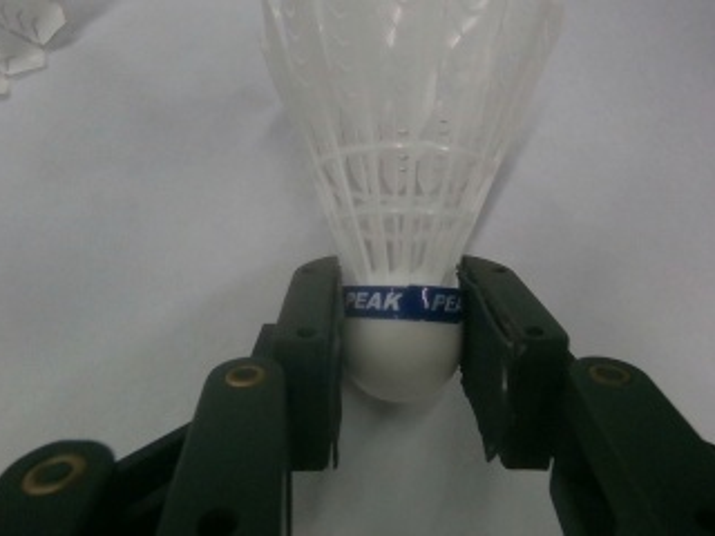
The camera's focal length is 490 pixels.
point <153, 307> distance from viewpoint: 10.7 centimetres
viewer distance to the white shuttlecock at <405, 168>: 7.7 centimetres
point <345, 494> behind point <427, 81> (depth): 2.8 centimetres
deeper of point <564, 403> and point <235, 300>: point <235, 300>
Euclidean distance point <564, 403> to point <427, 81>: 5.1 centimetres
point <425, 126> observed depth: 7.5 centimetres
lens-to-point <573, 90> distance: 15.4 centimetres
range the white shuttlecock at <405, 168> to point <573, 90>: 10.6 centimetres
